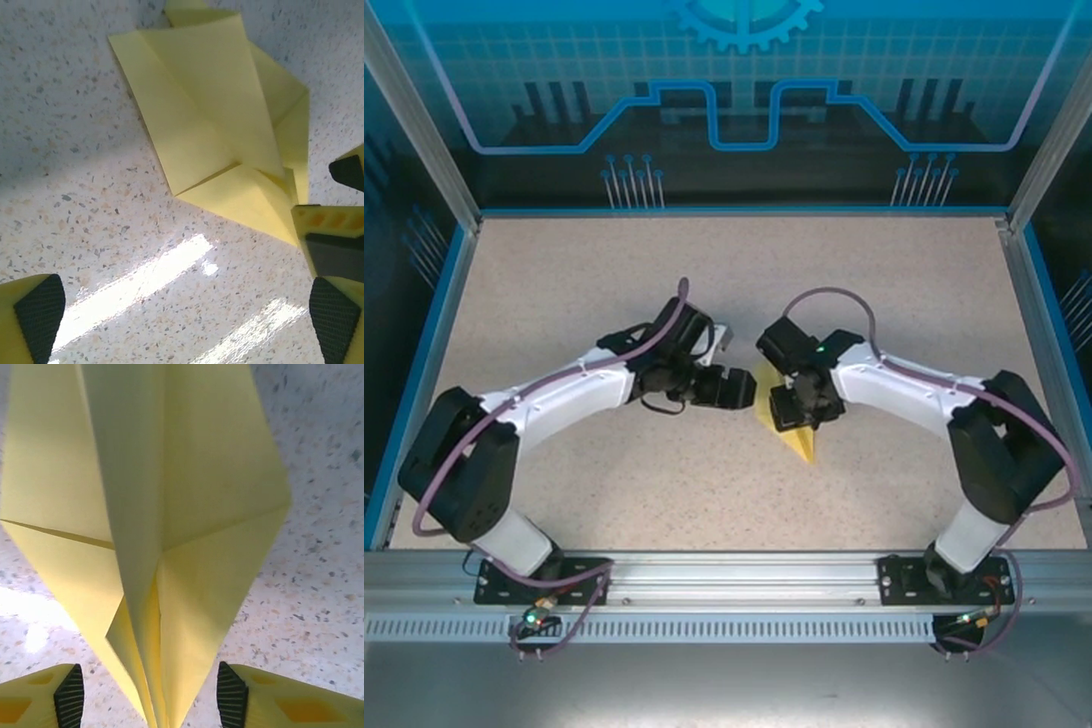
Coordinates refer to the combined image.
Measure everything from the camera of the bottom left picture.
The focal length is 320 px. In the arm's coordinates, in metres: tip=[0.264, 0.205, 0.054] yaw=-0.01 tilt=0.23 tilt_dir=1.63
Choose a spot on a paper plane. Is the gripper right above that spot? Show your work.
Paper plane: at (145, 526)
Going straight down, the gripper lands at: (151, 641)
Error right in the picture ≈ -0.001 m
Error up in the picture ≈ 0.043 m
Picture right, in the arm's axes = (cos(yaw), sin(yaw)) = (cos(-0.01), sin(-0.01)) = (1.000, -0.010)
Picture up, in the arm's axes = (-sin(yaw), cos(yaw)) = (0.010, 1.000)
Move = error right * picture right + error up * picture up = -0.001 * (1.000, -0.010) + 0.043 * (0.010, 1.000) = (-0.001, 0.043) m
Goal = tip + move = (0.264, 0.205) + (-0.001, 0.043) = (0.263, 0.248) m
Distance to move = sqrt((-0.001)^2 + 0.043^2) = 0.043 m
Lined up (within 0.02 m)? 0.043 >= 0.02, so no
